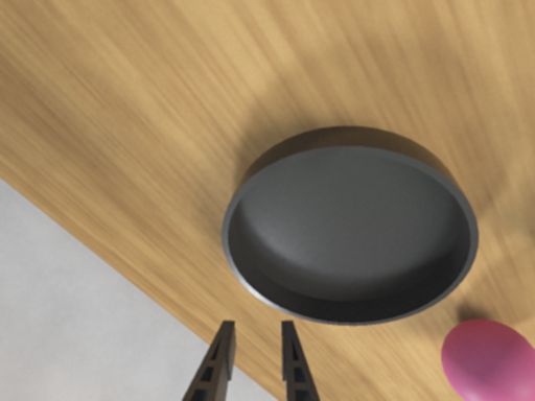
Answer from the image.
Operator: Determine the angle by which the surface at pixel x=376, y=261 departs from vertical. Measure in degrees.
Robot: 90°
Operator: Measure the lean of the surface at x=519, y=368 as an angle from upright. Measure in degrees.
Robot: 28°
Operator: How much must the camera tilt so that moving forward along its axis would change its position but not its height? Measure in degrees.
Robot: 51°
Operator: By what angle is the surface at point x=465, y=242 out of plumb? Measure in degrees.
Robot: 2°
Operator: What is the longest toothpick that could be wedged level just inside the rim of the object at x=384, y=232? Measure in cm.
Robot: 13.1 centimetres
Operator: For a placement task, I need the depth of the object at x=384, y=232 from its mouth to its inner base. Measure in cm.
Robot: 1.7 centimetres
